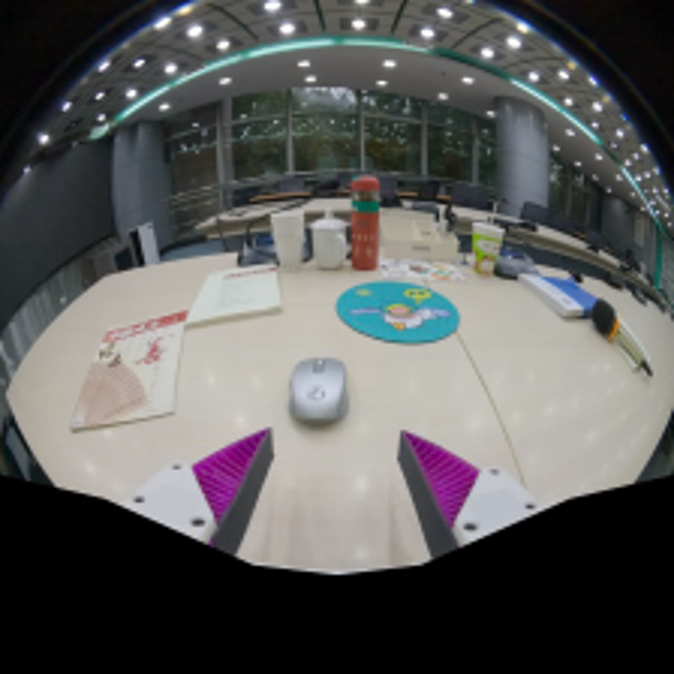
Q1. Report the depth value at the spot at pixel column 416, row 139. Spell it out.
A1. four hundred four centimetres

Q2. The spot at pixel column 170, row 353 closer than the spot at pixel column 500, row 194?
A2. yes

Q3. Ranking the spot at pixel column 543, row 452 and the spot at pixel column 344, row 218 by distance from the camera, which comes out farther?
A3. the spot at pixel column 344, row 218

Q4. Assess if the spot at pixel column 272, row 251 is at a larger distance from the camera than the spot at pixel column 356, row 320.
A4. yes

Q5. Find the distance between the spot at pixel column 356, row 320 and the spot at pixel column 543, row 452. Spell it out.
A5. thirty-three centimetres

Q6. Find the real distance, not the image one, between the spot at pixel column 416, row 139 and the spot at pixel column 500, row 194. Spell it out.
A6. two hundred eleven centimetres

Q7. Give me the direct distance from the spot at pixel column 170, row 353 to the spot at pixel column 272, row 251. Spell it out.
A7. forty-two centimetres

